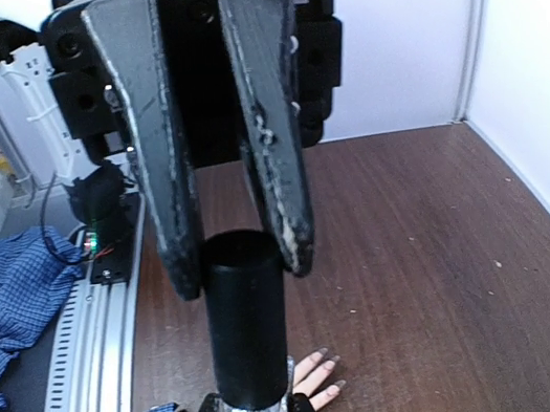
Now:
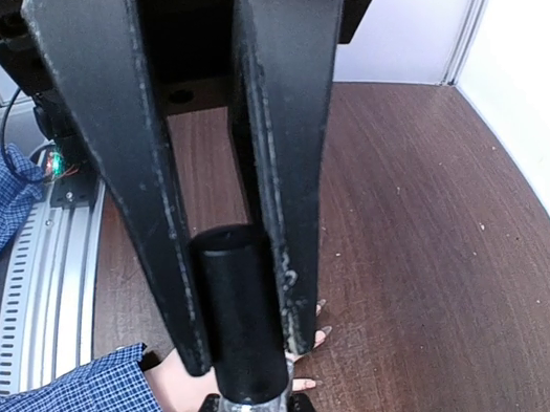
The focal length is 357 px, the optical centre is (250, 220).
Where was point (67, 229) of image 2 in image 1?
[106, 303]
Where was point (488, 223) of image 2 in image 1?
[505, 259]
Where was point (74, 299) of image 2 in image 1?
[115, 365]
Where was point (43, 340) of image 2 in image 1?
[87, 401]
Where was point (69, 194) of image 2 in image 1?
[106, 271]
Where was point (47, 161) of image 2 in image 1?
[85, 241]
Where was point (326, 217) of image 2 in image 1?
[341, 276]
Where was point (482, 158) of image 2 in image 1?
[496, 193]
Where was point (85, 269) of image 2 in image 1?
[123, 339]
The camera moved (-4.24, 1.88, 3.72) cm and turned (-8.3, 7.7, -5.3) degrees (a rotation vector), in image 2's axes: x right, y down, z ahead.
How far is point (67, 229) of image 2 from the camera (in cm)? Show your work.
Match in image 1: (106, 303)
Lens distortion: too large to triangulate
Depth: about 42.1 cm
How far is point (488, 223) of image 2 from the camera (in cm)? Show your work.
Match in image 1: (505, 259)
Lens distortion: too large to triangulate
Depth: about 44.8 cm
